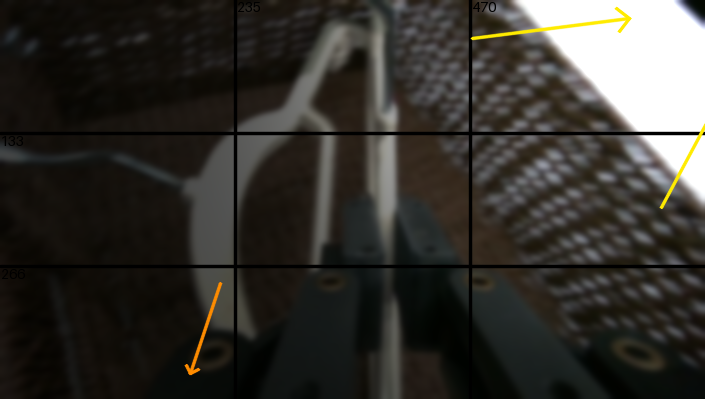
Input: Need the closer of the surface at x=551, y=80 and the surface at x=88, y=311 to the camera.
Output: The surface at x=88, y=311
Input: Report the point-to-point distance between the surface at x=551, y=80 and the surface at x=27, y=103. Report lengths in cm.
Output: 26.3 centimetres
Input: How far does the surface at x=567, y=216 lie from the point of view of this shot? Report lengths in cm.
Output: 22.8 centimetres
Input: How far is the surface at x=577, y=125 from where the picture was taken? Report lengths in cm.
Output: 20.4 centimetres
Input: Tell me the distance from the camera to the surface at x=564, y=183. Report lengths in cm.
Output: 22.3 centimetres
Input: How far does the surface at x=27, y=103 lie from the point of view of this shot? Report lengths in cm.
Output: 15.4 centimetres
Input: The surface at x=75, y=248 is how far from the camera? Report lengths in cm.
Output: 14.9 centimetres
